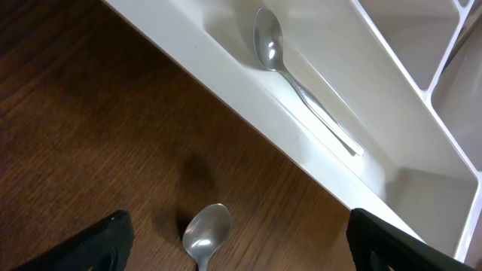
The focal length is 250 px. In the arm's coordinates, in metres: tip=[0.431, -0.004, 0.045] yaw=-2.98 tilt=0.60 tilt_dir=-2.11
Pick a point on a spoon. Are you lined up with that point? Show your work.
Spoon: at (208, 229)
Spot straight below the gripper: (201, 190)
Gap right in the picture ≈ 0.002 m
Gap up in the picture ≈ -0.023 m
Picture right, in the arm's axes = (cos(yaw), sin(yaw)) = (cos(-2.98), sin(-2.98)) = (-0.987, -0.161)
Picture up, in the arm's axes = (-sin(yaw), cos(yaw)) = (0.161, -0.987)
Move = gap right · picture right + gap up · picture up = 0.002 · (-0.987, -0.161) + (-0.023) · (0.161, -0.987) = (-0.006, 0.022) m
Goal = tip + move = (0.431, -0.004) + (-0.006, 0.022) = (0.425, 0.018) m
Distance to move = √((-0.006)² + 0.022²) = 0.023 m
Lined up (within 0.02 m)? 0.023 ≥ 0.02, so no
